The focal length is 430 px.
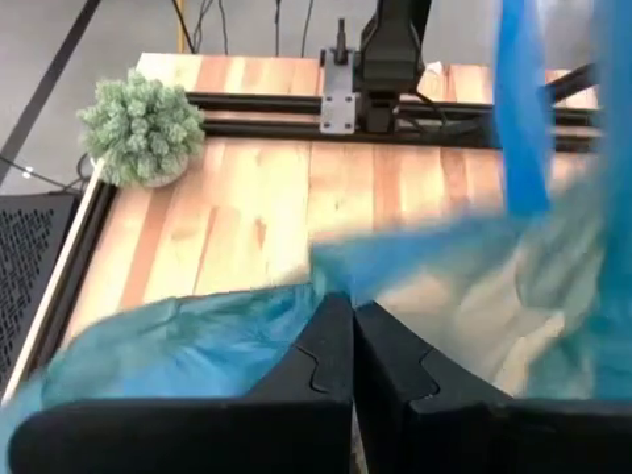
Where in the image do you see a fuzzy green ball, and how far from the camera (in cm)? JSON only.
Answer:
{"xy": [142, 128], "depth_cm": 49.6}

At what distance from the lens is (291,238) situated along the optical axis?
56.1 cm

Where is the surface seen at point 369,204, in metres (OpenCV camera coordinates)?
(0.073, -0.044, 0.585)

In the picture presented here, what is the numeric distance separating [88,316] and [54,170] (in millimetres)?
1373

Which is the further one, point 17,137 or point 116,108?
point 17,137

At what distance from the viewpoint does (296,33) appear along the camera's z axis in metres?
2.067

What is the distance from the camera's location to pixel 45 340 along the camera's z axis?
1.574ft

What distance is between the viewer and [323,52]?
71.8 centimetres

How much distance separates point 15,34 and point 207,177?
7.010 feet

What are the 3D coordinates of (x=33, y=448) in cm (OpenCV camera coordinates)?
(-2.3, 1.8, 3.5)

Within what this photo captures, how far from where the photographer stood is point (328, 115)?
2.094 ft

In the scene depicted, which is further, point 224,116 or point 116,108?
point 224,116

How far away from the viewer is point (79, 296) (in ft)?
1.712

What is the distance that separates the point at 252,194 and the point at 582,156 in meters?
0.481

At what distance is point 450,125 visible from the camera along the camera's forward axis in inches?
24.44

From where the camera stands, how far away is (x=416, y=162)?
62.0 centimetres

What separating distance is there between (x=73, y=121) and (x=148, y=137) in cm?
152.6

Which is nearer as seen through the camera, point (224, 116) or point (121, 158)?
point (121, 158)
